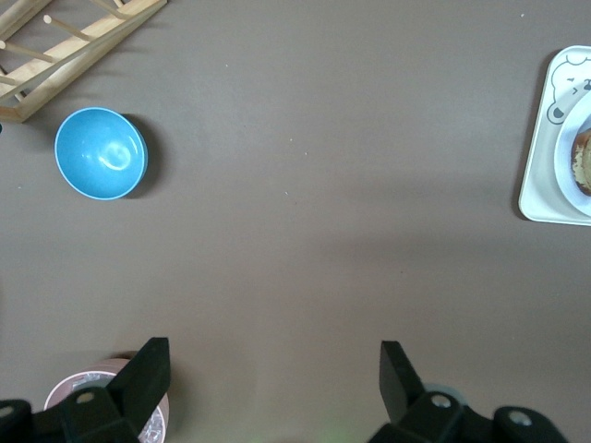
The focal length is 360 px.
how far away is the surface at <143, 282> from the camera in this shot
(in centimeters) 62.4 centimeters
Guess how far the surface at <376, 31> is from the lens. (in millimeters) 539 millimeters
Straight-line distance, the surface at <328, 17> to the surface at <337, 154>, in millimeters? 204 millimeters
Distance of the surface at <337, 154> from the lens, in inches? 22.7 inches
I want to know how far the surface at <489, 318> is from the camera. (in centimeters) 62.8 centimeters
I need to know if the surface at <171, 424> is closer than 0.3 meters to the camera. No
